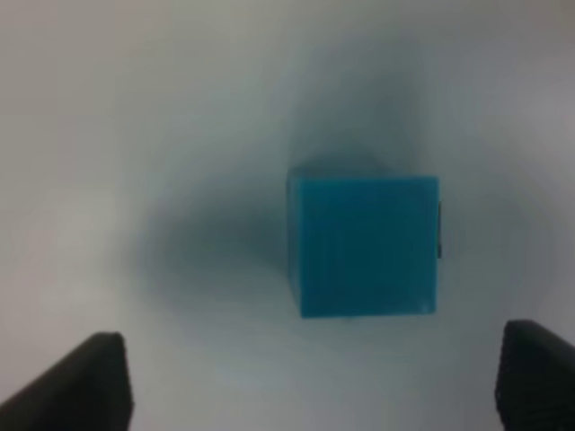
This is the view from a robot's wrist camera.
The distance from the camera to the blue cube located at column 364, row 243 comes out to 15 cm.
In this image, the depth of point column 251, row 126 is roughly 18 cm.
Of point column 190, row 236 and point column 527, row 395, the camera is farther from point column 190, row 236.
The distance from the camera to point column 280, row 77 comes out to 18 cm.
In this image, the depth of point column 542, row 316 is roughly 20 cm.
